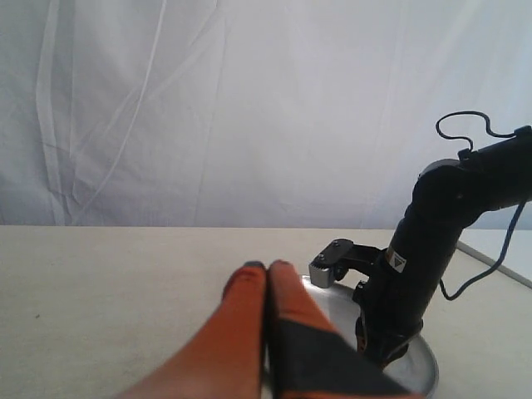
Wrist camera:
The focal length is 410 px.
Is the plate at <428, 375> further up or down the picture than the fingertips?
down
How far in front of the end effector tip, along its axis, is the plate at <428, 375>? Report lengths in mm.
255 mm
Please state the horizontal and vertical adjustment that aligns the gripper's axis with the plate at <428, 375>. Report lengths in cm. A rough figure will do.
18 cm to the right, 29 cm down
